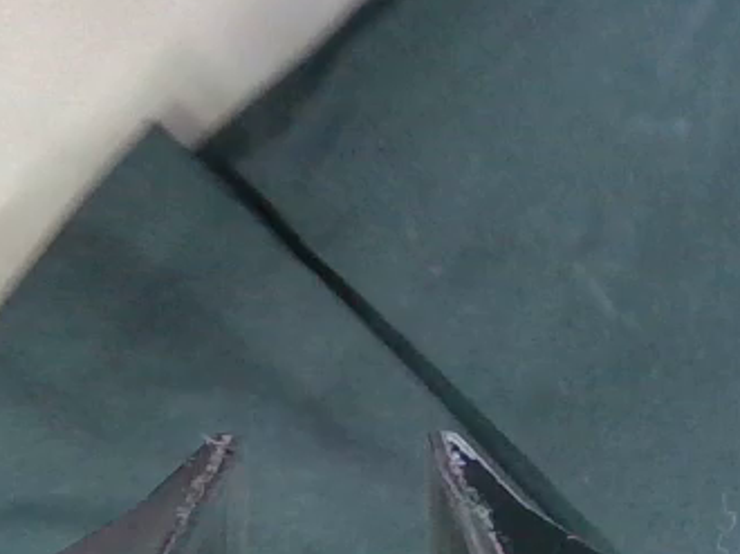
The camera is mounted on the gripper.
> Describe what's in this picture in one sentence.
Two gripper fingertips reach in from the bottom edge over dark grey-green, fabric-like material with a diagonal edge across it, and a pale surface shows at the top left.
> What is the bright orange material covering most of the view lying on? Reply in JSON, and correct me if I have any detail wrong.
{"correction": "The material covering most of the view is dark grey-green, not bright orange.", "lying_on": "a pale surface, seen at the top left"}
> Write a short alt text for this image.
Gripper tips above dark grey-green material
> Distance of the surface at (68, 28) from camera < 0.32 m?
yes
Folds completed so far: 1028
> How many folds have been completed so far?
1028 folds have been completed so far.
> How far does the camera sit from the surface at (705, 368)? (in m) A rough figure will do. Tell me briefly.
The surface at (705, 368) sits 0.20 m from the camera.
